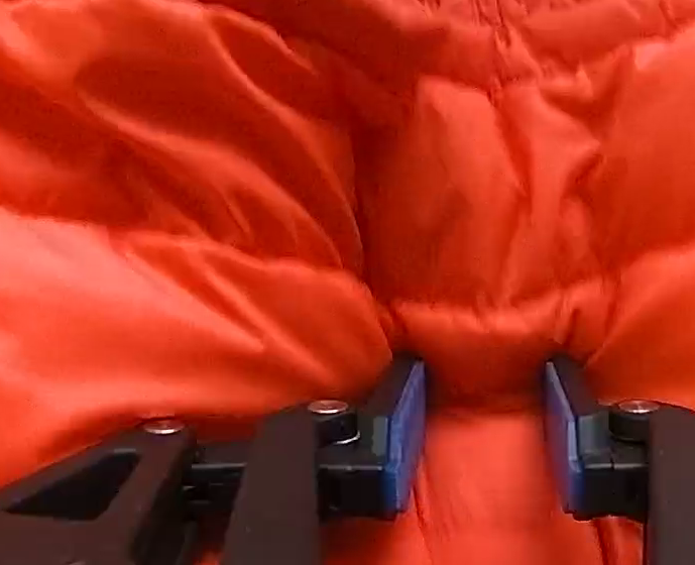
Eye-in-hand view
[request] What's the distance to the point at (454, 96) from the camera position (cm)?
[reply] Around 14.7cm.
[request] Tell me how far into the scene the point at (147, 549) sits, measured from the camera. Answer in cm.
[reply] Roughly 7.6cm from the viewpoint.
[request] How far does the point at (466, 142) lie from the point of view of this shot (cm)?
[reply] Roughly 14.4cm.
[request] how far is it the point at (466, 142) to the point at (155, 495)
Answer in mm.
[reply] Straight line: 93mm.
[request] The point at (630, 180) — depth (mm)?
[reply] That's 142mm.
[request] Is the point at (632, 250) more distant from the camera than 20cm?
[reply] No
